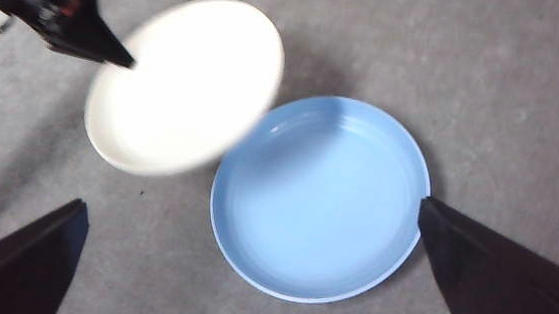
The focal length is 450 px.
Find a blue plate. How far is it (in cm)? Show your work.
Position in the image: (317, 196)
Edges: (244, 278), (399, 125)
Apparent size = √((399 − 244)² + (278 − 125)²) = 218 px
True size ≈ 19.4 cm
Distance from the camera = focal length × true size / apparent size = 450 × 19.4 / 218 = 40.0 cm
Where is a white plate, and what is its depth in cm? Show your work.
Position in the image: (203, 80)
Edges: (109, 163), (260, 12)
Apparent size = √((260 − 109)² + (163 − 12)²) = 214 px
True size ≈ 19.3 cm
Distance from the camera = focal length × true size / apparent size = 450 × 19.3 / 214 = 40.6 cm
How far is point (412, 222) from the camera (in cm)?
37.8
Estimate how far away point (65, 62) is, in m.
0.672
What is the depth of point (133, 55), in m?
0.460
